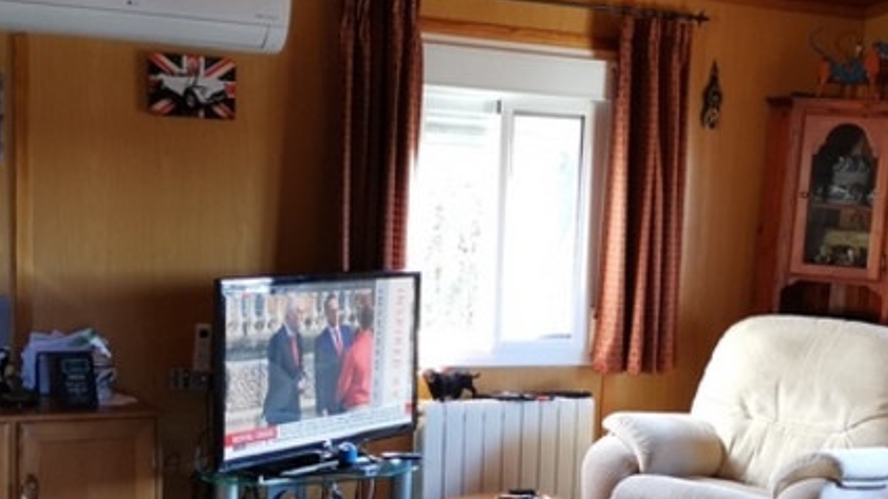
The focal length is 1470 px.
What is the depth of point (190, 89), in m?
4.86
